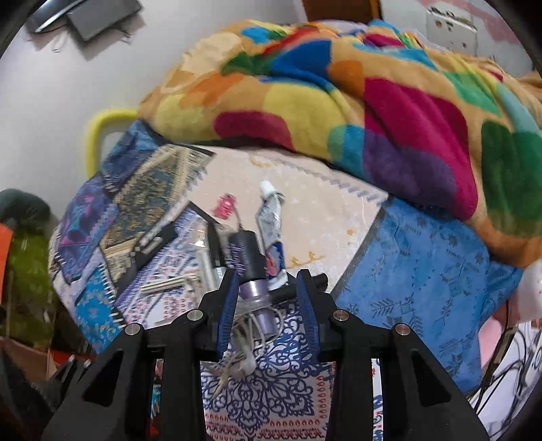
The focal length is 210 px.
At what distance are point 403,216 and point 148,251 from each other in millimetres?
285

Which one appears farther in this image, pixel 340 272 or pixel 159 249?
pixel 159 249

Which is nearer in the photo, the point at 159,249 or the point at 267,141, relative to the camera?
the point at 159,249

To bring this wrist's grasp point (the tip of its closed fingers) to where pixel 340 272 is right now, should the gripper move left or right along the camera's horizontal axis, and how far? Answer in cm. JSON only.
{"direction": "right", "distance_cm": 6.0}

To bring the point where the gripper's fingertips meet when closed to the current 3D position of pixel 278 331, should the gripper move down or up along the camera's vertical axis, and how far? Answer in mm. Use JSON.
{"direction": "down", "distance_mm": 47}

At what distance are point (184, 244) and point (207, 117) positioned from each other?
0.723 feet

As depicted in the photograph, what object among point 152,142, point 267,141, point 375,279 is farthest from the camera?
point 152,142

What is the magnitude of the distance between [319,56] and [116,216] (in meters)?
0.432

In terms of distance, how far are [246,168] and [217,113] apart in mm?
133

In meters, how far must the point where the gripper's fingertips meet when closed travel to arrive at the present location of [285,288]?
0.028

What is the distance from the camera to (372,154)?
20.5 cm

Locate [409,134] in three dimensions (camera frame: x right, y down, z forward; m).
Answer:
(0.153, -0.095, 0.166)

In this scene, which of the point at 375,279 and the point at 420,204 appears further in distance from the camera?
the point at 420,204

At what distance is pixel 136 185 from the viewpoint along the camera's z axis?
1.092 feet

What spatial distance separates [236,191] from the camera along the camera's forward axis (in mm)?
230

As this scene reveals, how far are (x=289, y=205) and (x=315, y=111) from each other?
134mm

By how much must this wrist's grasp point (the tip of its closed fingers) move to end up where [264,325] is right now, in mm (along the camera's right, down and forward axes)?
(-1, 38, 13)

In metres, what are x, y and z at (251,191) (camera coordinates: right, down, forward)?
(-0.014, -0.036, 0.222)

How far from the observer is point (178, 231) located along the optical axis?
233 millimetres

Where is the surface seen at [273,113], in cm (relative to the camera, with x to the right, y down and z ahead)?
(1.3, -15.1, 25.5)

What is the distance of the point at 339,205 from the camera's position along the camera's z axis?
0.600 feet

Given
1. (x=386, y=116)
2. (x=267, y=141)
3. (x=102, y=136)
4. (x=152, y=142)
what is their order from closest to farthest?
(x=386, y=116), (x=267, y=141), (x=152, y=142), (x=102, y=136)

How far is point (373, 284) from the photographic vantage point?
0.470 feet

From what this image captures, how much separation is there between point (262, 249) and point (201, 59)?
0.526 metres

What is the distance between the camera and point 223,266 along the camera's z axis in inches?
6.87

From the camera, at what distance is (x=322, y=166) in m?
0.255

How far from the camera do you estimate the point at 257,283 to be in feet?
0.502
